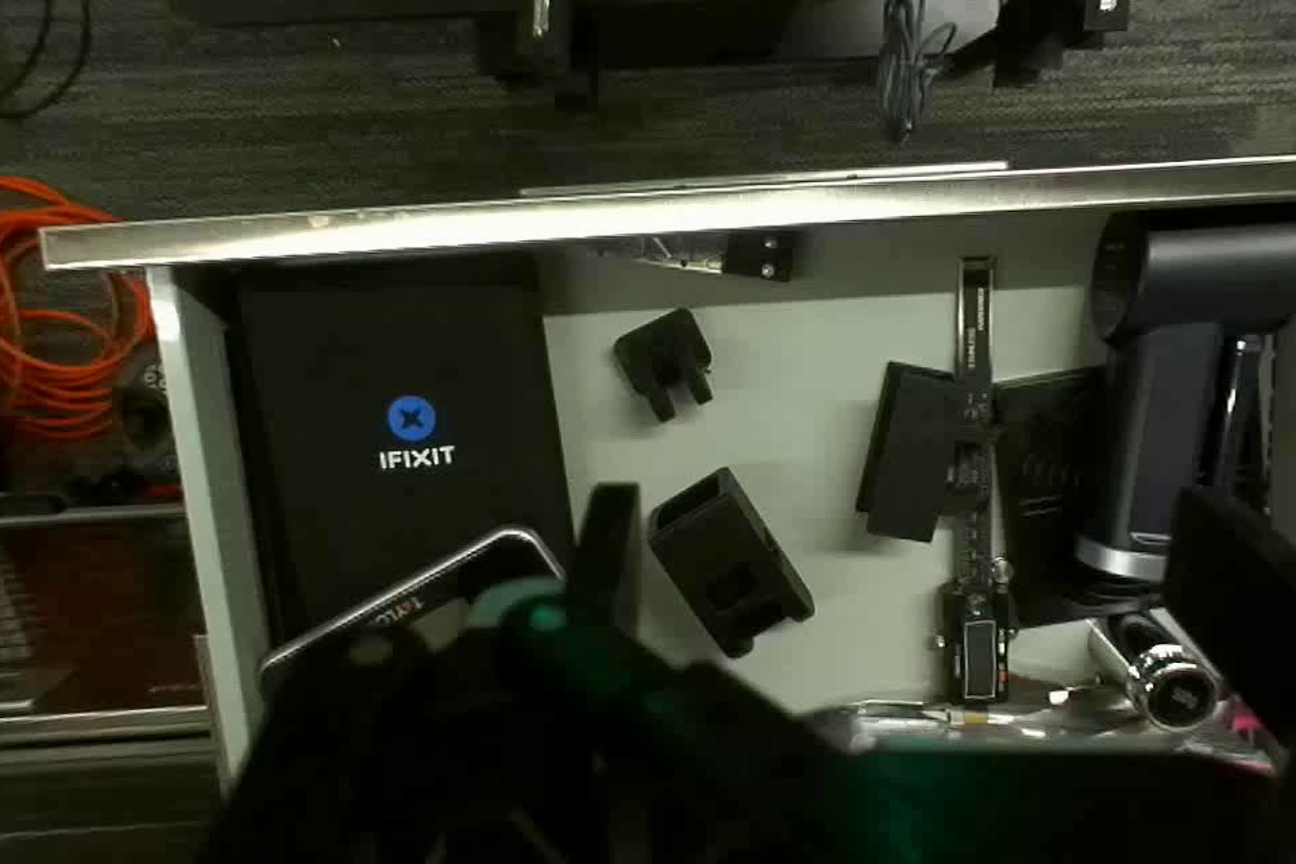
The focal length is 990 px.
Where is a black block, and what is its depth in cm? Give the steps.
Position in the image: (720, 555)
Opposite edges: (681, 495), (768, 628)
Size in the image = √((768 − 681)² + (628 − 495)²) = 159 px
Physical size ≈ 7.4 cm
Depth = focal length × physical size / size in the image = 990 × 7.4 / 159 = 46.1 cm
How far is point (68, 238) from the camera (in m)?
0.392
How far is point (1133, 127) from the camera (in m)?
1.268
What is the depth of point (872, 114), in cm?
125.7
